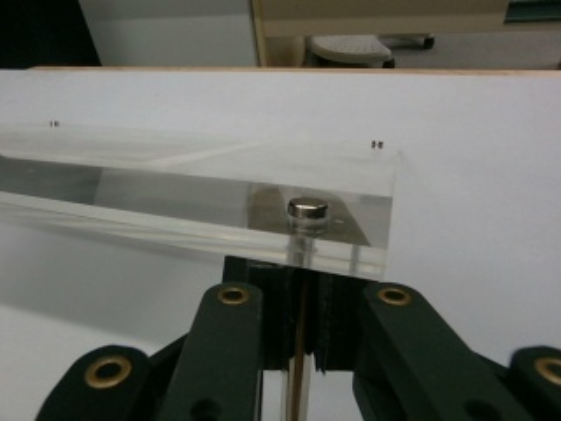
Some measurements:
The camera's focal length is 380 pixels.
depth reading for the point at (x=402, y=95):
34.5 centimetres
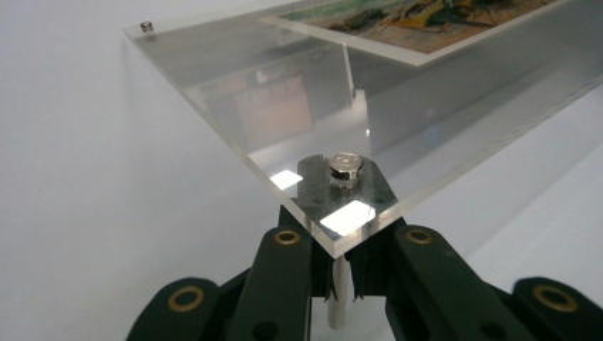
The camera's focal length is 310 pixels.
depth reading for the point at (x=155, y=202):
14.4 centimetres
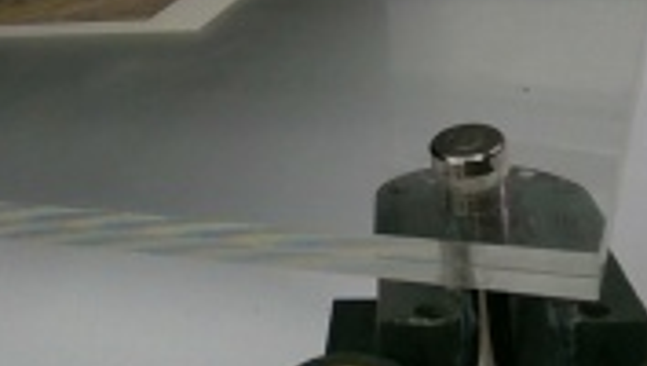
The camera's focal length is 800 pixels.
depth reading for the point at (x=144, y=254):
19.2 centimetres
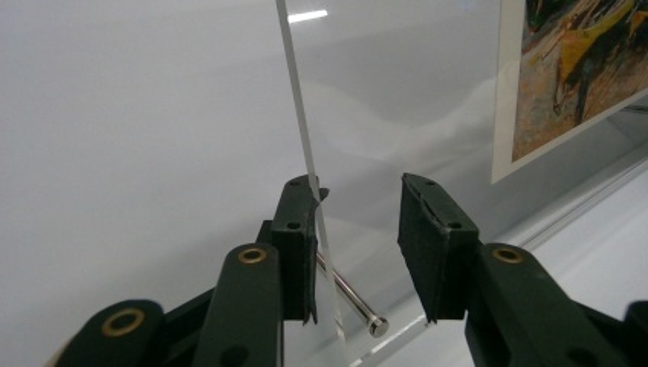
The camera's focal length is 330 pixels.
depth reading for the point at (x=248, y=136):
21.1 centimetres
